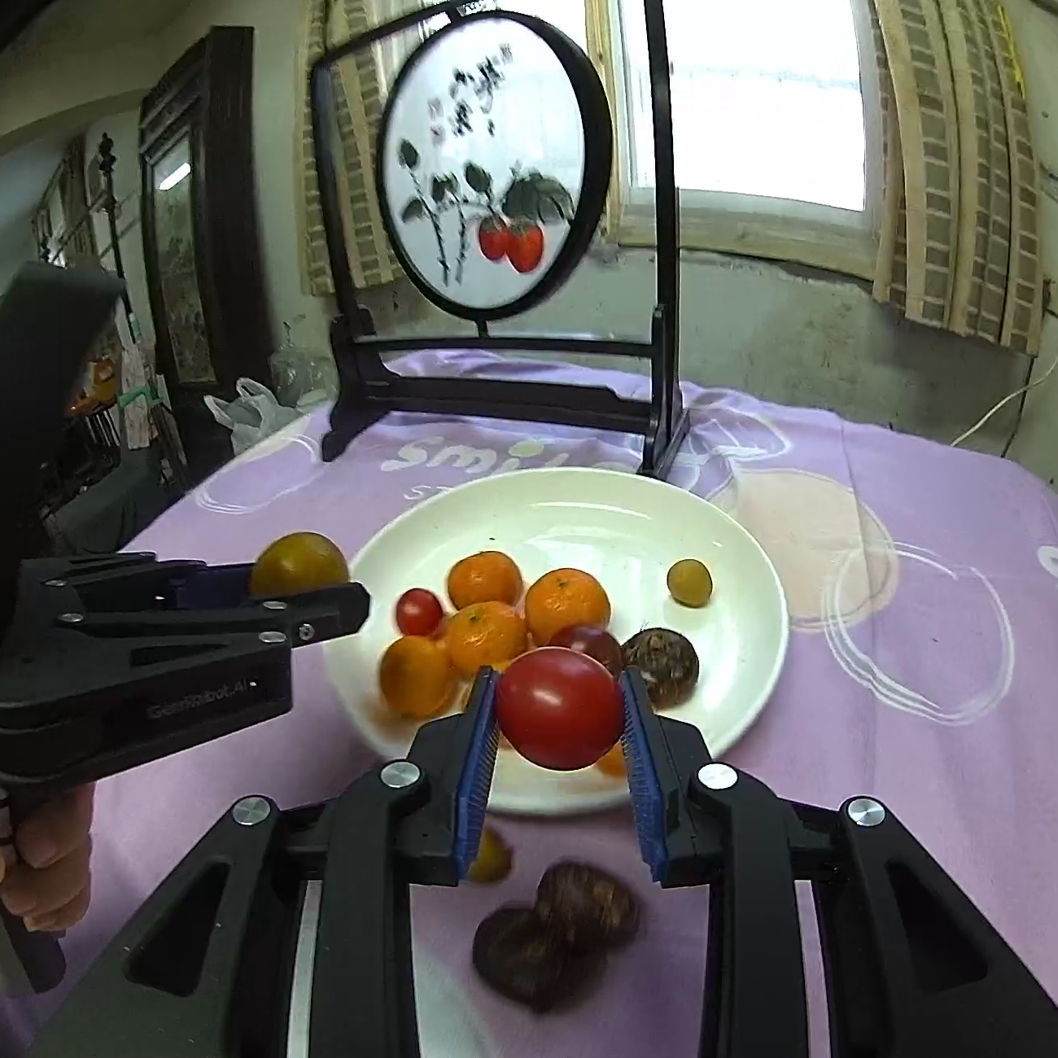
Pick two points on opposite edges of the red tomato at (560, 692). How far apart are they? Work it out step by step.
Actual size ≈ 2.9 cm
Opposite edges: (560, 645), (560, 771)
Apparent size = 771 - 645 = 126 px
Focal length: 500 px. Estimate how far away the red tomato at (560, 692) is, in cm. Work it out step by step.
Distance = focal length · actual size / apparent size = 500 · 2.9 / 126 = 11.5 cm
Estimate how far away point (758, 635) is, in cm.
24.8
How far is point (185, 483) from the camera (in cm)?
153.2
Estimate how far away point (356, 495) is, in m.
0.413
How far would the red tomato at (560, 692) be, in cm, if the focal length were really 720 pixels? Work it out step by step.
Distance = focal length · actual size / apparent size = 720 · 2.9 / 126 = 16.6 cm
